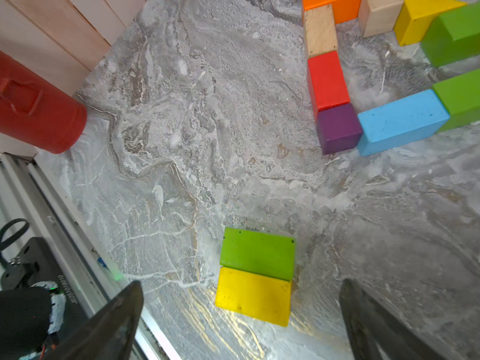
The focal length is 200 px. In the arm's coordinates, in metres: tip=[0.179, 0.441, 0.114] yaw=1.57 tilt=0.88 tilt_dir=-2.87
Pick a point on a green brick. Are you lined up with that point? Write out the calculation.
Green brick: at (253, 251)
Where the gripper would land if it went straight down: (270, 280)
Offset right in the image ≈ -0.014 m
Offset up in the image ≈ 0.019 m
Image right, in the arm's axes = (cos(yaw), sin(yaw)) = (cos(1.57), sin(1.57)) = (0.001, 1.000)
Image up, in the arm's axes = (-sin(yaw), cos(yaw)) = (-1.000, 0.001)
Move = offset right × image right + offset up × image up = -0.014 × (0.001, 1.000) + 0.019 × (-1.000, 0.001) = (-0.019, -0.014) m
New position = tip + move = (0.179, 0.441) + (-0.019, -0.014) = (0.160, 0.427) m
Length of the move = √((-0.019)² + (-0.014)²) = 0.024 m
Lined up (within 0.02 m)? 0.024 ≥ 0.02, so no
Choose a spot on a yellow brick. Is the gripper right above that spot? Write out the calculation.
Yellow brick: at (255, 295)
Where the gripper would land if it went straight down: (270, 280)
Offset right in the image ≈ -0.013 m
Offset up in the image ≈ -0.010 m
Image right, in the arm's axes = (cos(yaw), sin(yaw)) = (cos(1.57), sin(1.57)) = (0.001, 1.000)
Image up, in the arm's axes = (-sin(yaw), cos(yaw)) = (-1.000, 0.001)
Move = offset right × image right + offset up × image up = -0.013 × (0.001, 1.000) + (-0.010) × (-1.000, 0.001) = (0.010, -0.013) m
New position = tip + move = (0.179, 0.441) + (0.010, -0.013) = (0.189, 0.428) m
Length of the move = √(0.010² + (-0.013)²) = 0.016 m
Lined up (within 0.02 m)? 0.016 < 0.02, so yes
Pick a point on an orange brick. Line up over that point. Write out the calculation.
Orange brick: at (345, 14)
Where the gripper would land if it went straight down: (270, 280)
Offset right in the image ≈ 0.095 m
Offset up in the image ≈ 0.258 m
Image right, in the arm's axes = (cos(yaw), sin(yaw)) = (cos(1.57), sin(1.57)) = (0.001, 1.000)
Image up, in the arm's axes = (-sin(yaw), cos(yaw)) = (-1.000, 0.001)
Move = offset right × image right + offset up × image up = 0.095 × (0.001, 1.000) + 0.258 × (-1.000, 0.001) = (-0.258, 0.095) m
New position = tip + move = (0.179, 0.441) + (-0.258, 0.095) = (-0.079, 0.536) m
Length of the move = √((-0.258)² + 0.095²) = 0.275 m
Lined up before the move (within 0.02 m)? 0.275 ≥ 0.02, so no
